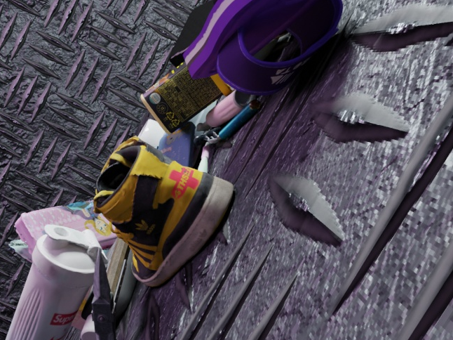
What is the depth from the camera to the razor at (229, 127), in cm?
76.7
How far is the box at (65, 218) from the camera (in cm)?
102.2
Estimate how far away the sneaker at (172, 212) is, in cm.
69.9
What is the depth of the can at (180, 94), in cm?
88.6
